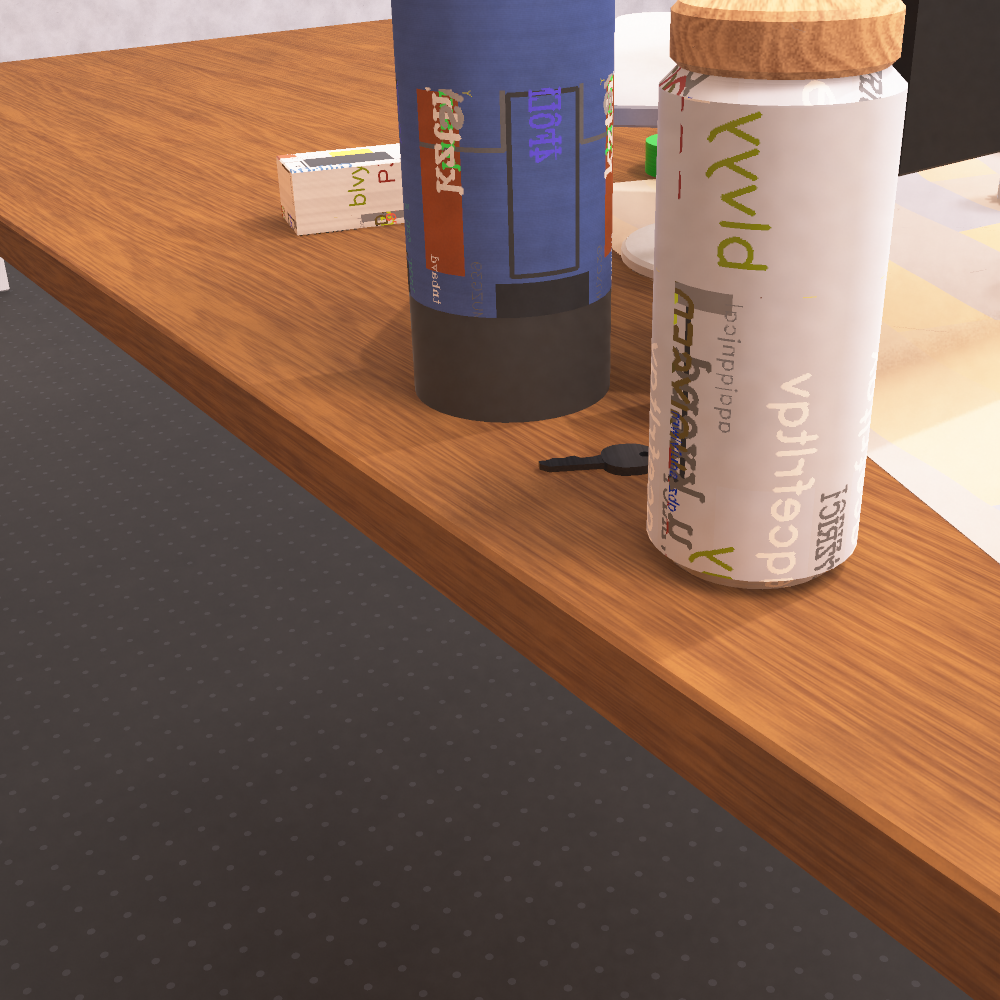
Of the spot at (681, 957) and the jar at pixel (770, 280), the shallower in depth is the jar at pixel (770, 280).
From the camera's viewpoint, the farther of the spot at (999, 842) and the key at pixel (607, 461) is the key at pixel (607, 461).
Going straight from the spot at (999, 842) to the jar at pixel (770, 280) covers 139 mm.
